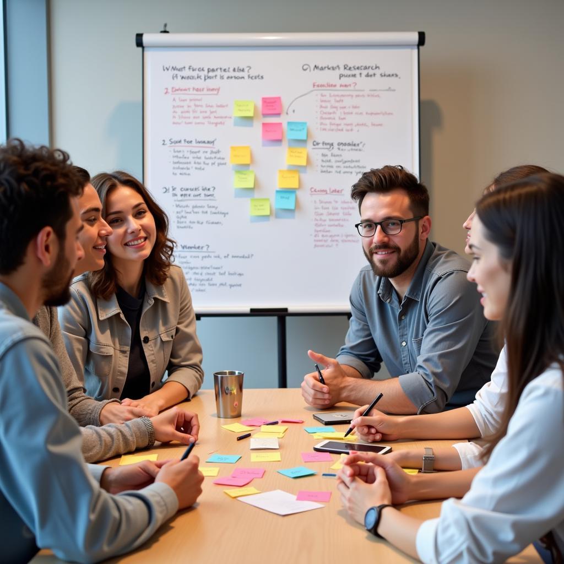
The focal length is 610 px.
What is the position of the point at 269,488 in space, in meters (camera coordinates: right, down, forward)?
(-0.03, 0.43, 1.28)

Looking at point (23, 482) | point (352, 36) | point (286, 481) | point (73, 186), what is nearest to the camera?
point (23, 482)

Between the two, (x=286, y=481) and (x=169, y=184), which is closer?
(x=286, y=481)

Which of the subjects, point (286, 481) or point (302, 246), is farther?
point (302, 246)

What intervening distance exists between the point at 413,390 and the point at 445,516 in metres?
0.90

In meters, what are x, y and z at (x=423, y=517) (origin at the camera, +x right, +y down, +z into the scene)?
(0.27, 0.44, 1.15)

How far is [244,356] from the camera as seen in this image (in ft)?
11.7

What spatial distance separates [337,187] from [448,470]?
2035 mm

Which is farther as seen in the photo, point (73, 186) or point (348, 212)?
point (348, 212)

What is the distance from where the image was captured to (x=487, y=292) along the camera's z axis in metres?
1.08

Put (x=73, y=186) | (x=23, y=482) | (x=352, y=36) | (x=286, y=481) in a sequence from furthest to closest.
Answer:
(x=352, y=36) → (x=286, y=481) → (x=73, y=186) → (x=23, y=482)

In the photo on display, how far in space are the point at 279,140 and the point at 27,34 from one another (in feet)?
5.24

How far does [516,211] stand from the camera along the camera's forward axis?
1026 millimetres

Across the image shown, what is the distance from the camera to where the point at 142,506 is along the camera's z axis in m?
1.05

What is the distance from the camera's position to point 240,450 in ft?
4.97

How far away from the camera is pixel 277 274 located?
3.22 meters

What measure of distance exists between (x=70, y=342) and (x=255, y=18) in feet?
7.68

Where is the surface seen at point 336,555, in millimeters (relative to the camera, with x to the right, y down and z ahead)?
(89, 449, 1006)

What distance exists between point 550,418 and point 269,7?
313cm

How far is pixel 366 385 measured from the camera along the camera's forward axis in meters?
1.92

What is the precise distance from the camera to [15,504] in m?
0.95

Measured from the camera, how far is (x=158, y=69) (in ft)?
10.6

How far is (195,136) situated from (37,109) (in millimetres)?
1001
